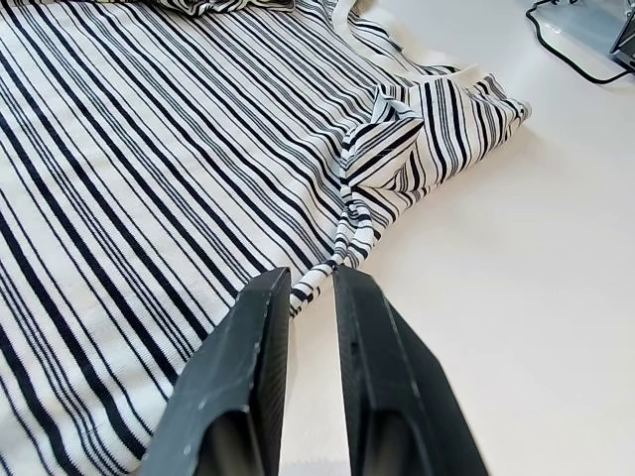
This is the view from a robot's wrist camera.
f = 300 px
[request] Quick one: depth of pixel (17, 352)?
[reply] About 109 millimetres
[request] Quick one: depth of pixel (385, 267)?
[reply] About 170 millimetres
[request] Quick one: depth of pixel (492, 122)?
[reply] About 227 millimetres
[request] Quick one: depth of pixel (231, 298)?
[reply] About 136 millimetres
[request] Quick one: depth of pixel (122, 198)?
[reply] About 148 millimetres
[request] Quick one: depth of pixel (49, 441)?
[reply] About 99 millimetres
